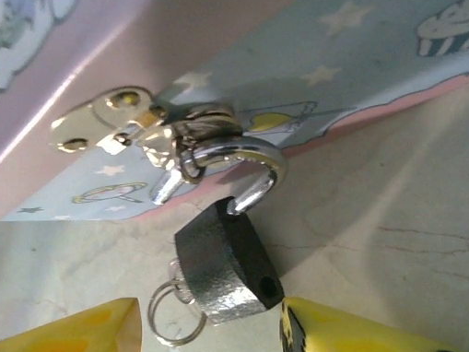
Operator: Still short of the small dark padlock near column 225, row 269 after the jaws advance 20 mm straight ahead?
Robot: nope
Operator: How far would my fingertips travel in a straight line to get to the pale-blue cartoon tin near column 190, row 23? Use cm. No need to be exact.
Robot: 7
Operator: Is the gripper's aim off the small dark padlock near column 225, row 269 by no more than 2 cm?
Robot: yep
